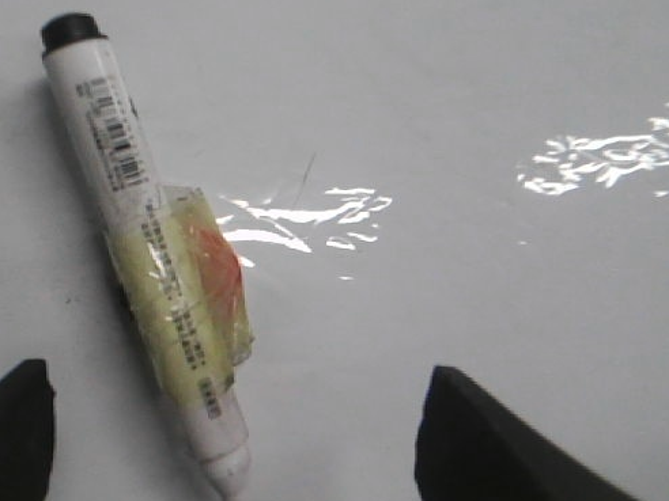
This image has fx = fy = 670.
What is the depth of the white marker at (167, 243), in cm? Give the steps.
Actual size ~ 11.3 cm
Opposite edges: (80, 14), (250, 458)
Size in the image = sqrt((250 - 80)**2 + (458 - 14)**2) = 475 px
Distance = focal length * actual size / size in the image = 670 * 11.3 / 475 = 15.9 cm
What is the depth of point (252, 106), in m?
0.182
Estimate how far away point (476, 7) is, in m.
0.194
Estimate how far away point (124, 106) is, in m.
0.154
